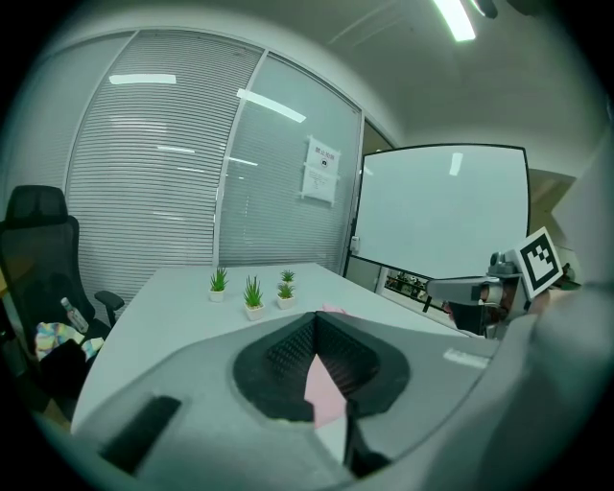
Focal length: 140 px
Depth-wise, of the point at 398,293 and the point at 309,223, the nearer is the point at 309,223.
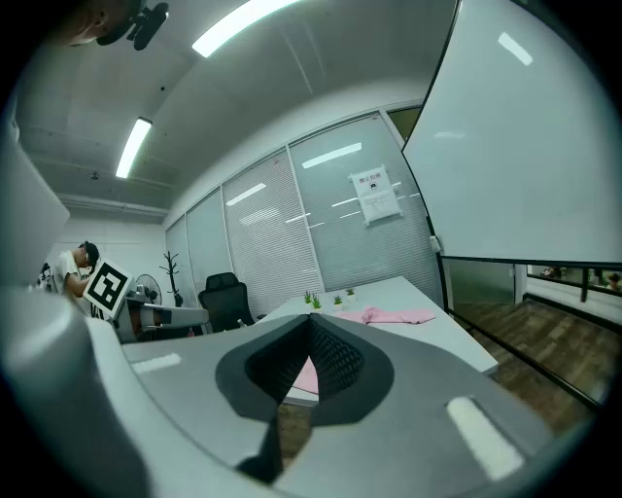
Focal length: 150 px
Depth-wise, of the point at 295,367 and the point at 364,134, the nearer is the point at 295,367.
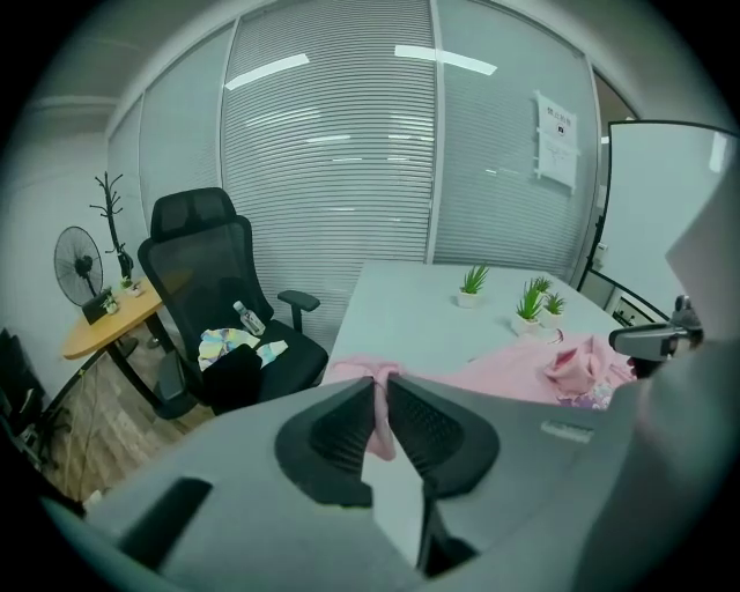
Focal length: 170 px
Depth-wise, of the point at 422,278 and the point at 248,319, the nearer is the point at 422,278.
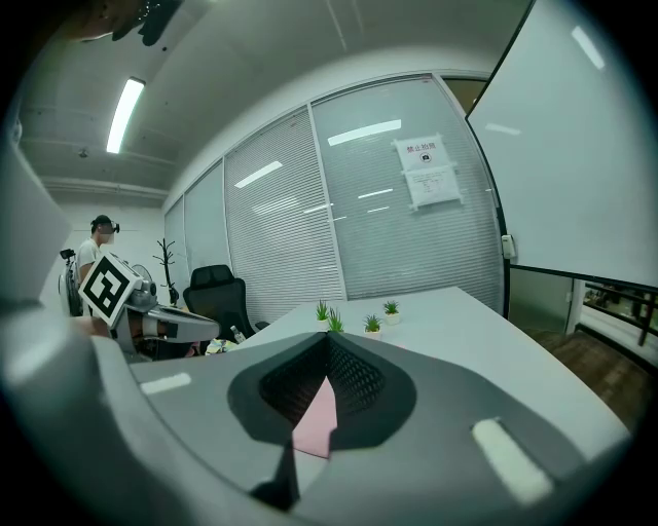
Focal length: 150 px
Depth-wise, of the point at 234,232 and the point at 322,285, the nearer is the point at 322,285.
